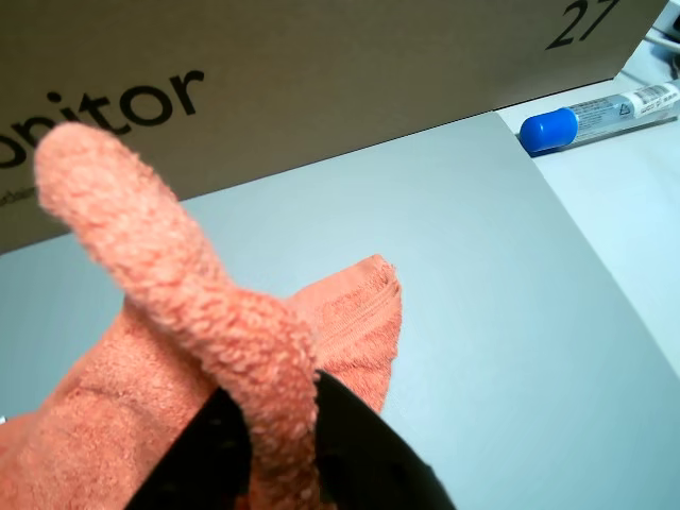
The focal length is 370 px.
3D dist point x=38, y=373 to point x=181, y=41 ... 21.7 cm.
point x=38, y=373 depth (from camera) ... 23.8 cm.
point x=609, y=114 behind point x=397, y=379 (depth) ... 3.5 cm.
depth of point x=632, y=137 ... 27.1 cm.
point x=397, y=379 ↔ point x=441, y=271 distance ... 7.7 cm.
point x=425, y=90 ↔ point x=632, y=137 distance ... 16.4 cm.
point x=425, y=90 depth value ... 25.2 cm.
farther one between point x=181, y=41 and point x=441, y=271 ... Point x=441, y=271.
